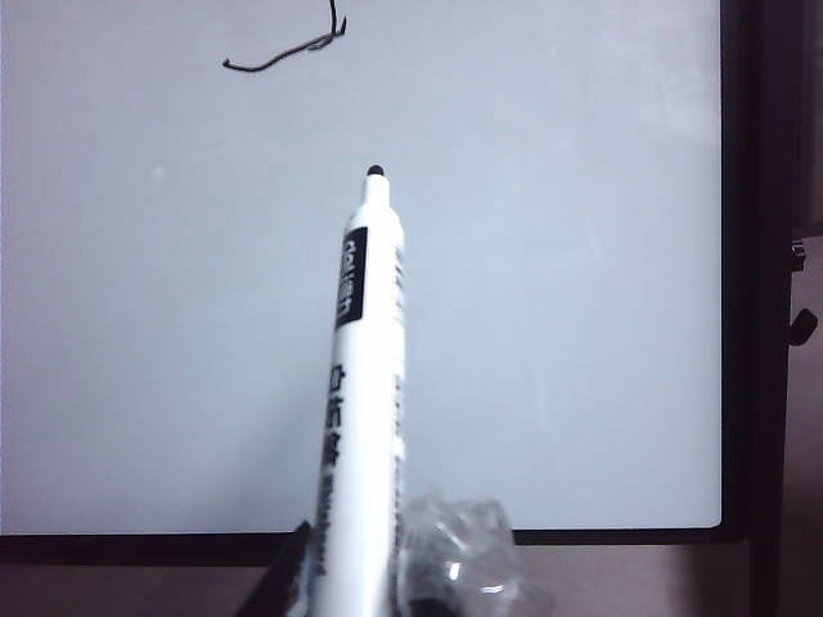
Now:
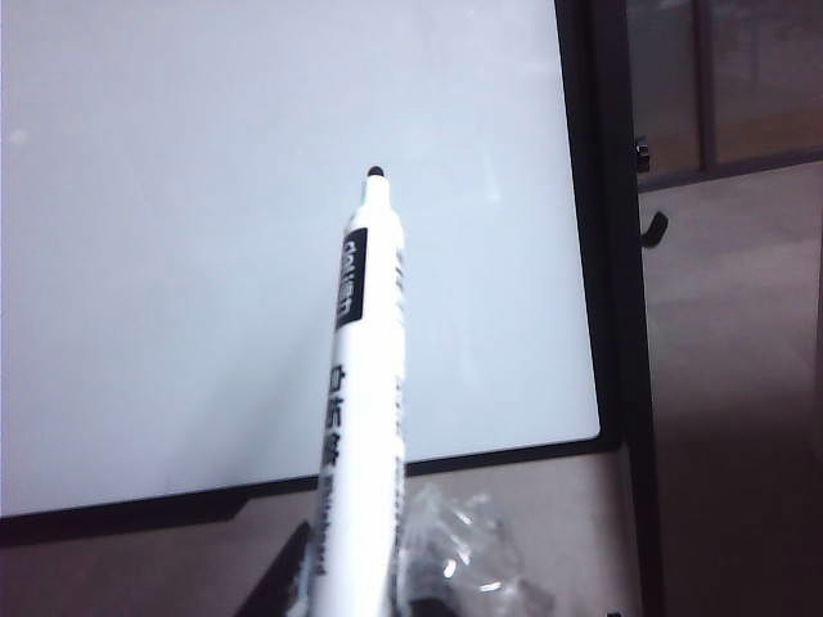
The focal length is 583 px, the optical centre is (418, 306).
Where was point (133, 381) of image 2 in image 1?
[265, 422]
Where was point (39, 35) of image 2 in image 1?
[230, 110]
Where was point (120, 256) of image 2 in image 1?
[272, 309]
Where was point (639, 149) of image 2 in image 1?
[795, 249]
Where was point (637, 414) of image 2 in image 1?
[765, 511]
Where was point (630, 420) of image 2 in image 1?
[758, 517]
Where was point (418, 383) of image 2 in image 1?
[537, 454]
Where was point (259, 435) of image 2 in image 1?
hidden
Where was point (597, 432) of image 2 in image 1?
[717, 523]
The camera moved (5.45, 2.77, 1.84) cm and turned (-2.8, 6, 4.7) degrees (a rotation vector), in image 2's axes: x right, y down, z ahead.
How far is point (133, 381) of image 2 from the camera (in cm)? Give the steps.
Same point in image 1: (265, 422)
Lens distortion: small
With the camera's turn undone = (265, 422) rotated by (2.8, -6, -4.7) degrees = (209, 411)
Parallax in x = 209 − 133 = 76 px
Pixels from centre = 209 − 418 = -209 px
Depth = (focal length × move right − pixels from centre × move ahead) ÷ parallax = (583 × 5.45 − (-209) × 1.84) ÷ 76 = (3177.35 − (-384.56)) ÷ 76 = 3561.91 ÷ 76 = 46.9 cm
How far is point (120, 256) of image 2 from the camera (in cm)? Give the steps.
Same point in image 1: (272, 309)
Lens distortion: small
With the camera's turn undone = (272, 309) rotated by (2.8, -6, -4.7) degrees = (205, 295)
Parallax in x = 205 − 120 = 85 px
Pixels from centre = 205 − 418 = -213 px
Depth = (focal length × move right − pixels from centre × move ahead) ÷ parallax = (583 × 5.45 − (-213) × 1.84) ÷ 85 = (3177.35 − (-391.92)) ÷ 85 = 3569.27 ÷ 85 = 42.0 cm
